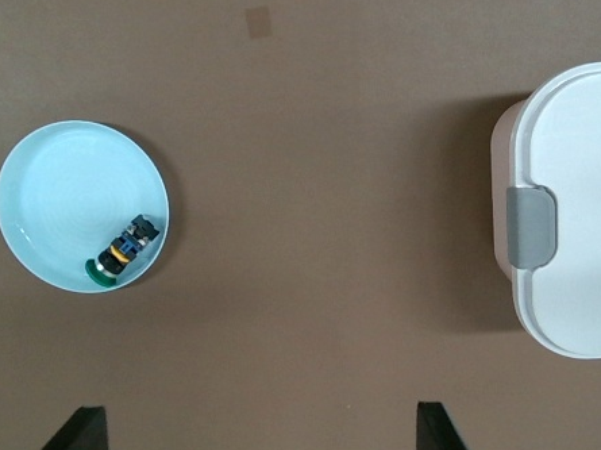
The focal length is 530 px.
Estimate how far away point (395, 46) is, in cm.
52.8
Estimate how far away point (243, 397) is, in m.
0.605
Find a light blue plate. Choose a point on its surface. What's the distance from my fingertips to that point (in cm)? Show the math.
Where the fingertips would meet: pixel (266, 413), depth ≈ 16.4 cm
Light blue plate: pixel (73, 183), depth ≈ 55.7 cm
Forward = object depth - fingertip depth = 55.7 - 16.4 = 39.3 cm
Right of the fingertips ≈ -23.0 cm
Down from the fingertips ≈ -9.6 cm
Straight-line distance = √(forward² + right² + down²) = √(39.3² + (-23.0)² + (-9.6)²) = 46.5 cm
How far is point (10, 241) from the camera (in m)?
0.557
